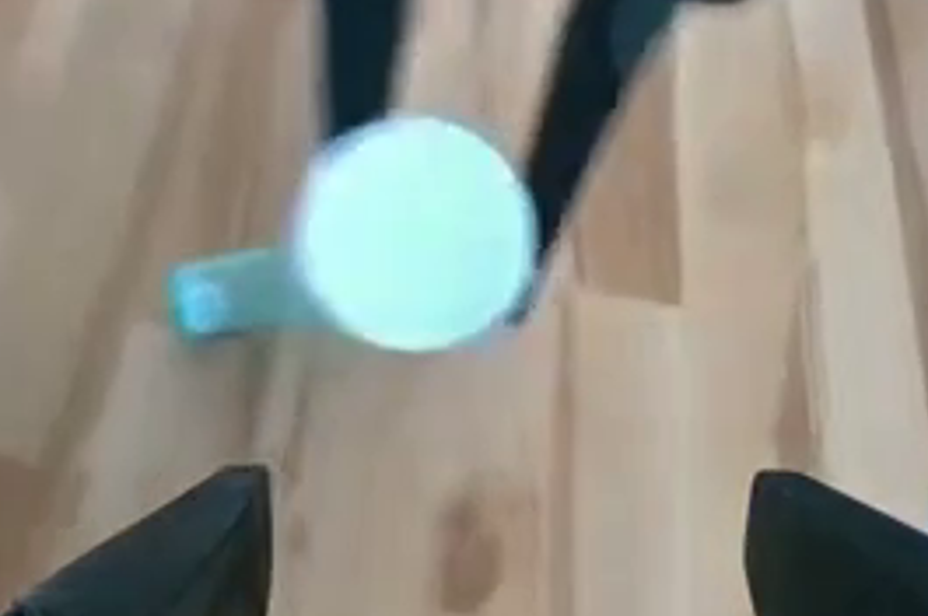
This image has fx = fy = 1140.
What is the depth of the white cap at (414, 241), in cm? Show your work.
Real size ≈ 2.8 cm
Edge pixels: (388, 348), (445, 121)
Apparent size = √((445 − 388)² + (348 − 121)²) = 234 px
Depth = focal length × real size / apparent size = 1140 × 2.8 / 234 = 13.6 cm
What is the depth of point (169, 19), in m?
0.404
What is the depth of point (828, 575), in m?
0.090
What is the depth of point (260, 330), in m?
0.349
